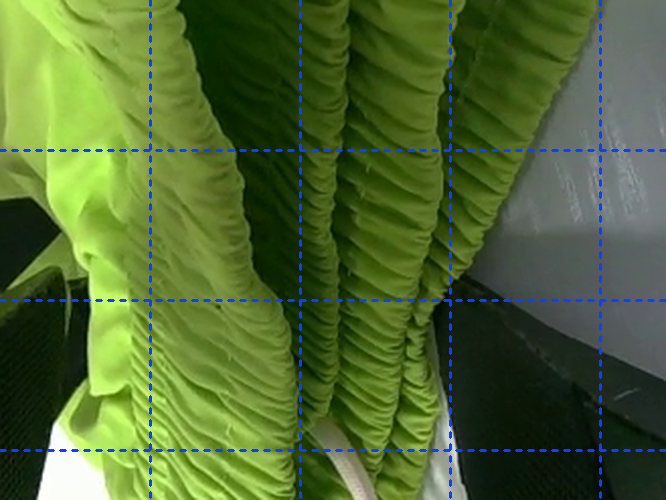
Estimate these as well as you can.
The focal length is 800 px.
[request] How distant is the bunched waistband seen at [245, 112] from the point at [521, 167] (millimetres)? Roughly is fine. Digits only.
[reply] 46
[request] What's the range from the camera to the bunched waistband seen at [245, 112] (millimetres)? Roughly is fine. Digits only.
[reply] 129
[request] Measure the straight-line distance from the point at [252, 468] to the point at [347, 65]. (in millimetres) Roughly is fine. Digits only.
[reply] 81
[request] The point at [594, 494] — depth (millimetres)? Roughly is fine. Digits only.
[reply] 95
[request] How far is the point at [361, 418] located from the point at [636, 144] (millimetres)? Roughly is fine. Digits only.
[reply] 76
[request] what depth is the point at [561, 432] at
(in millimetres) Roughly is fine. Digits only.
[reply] 103
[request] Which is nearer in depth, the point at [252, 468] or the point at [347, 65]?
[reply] point at [347, 65]
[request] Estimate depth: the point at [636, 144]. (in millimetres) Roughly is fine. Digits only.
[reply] 117
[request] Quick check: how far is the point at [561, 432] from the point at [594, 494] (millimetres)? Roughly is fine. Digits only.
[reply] 10
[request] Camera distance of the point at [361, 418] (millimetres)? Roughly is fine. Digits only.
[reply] 161
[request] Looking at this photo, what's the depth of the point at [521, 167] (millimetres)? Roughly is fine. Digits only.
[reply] 133
